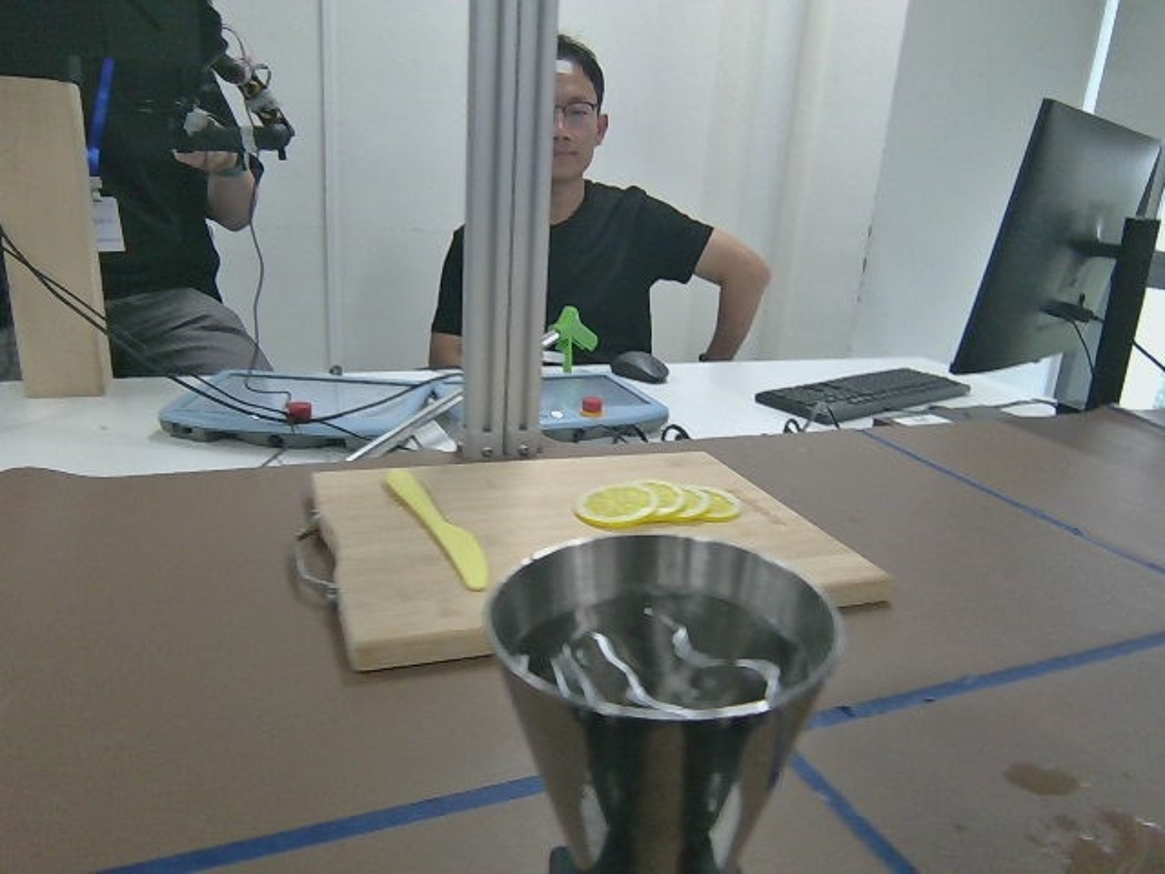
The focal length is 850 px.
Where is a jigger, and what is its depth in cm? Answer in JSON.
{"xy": [641, 645], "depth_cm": 14.3}
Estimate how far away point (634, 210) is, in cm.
172.3
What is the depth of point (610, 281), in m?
1.724
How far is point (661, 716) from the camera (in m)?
0.097
